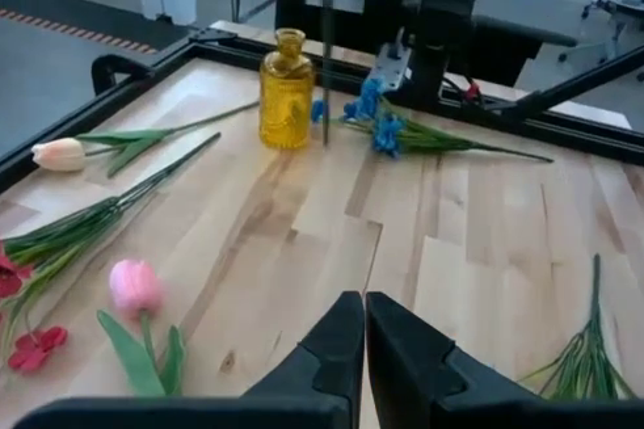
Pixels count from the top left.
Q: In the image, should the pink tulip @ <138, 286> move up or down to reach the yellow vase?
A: up
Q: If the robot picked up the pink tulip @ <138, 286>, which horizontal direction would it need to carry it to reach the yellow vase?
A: right
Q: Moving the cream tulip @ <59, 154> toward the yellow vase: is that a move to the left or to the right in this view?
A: right
